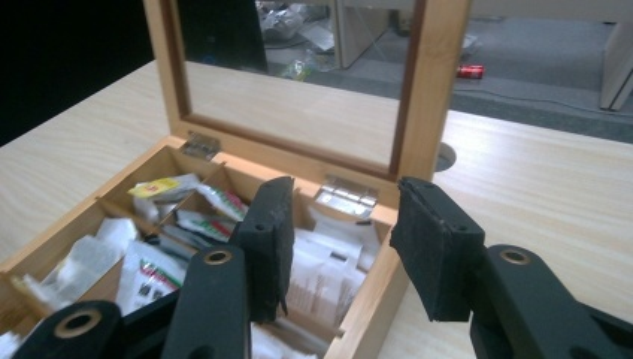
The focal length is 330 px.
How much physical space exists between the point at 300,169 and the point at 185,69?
12.9cm

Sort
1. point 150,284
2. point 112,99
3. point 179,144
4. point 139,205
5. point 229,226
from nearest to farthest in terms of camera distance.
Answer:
1. point 150,284
2. point 229,226
3. point 139,205
4. point 179,144
5. point 112,99

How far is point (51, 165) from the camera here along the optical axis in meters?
0.416

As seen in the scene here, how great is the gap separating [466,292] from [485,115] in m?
1.483

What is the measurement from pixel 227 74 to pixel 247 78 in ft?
0.062

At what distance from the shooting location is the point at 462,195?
0.293 m

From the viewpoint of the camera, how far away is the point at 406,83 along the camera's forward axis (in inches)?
6.58

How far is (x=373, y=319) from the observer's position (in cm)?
16.2

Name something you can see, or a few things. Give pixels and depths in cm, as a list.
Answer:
- hinge (347,196): 21.1 cm
- packets (150,269): 19.6 cm

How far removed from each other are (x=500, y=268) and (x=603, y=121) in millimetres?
1609

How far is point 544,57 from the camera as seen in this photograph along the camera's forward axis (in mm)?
1615

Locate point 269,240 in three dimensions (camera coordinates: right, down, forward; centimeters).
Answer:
(-1.0, 1.3, 7.2)

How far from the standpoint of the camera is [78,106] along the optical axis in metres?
0.520

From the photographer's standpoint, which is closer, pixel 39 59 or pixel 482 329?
pixel 482 329

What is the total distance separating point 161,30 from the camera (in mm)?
246

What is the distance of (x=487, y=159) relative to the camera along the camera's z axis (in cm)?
31.9

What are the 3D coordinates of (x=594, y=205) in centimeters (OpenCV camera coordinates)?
(23.0, 2.2, 26.6)

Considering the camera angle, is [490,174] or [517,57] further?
[517,57]
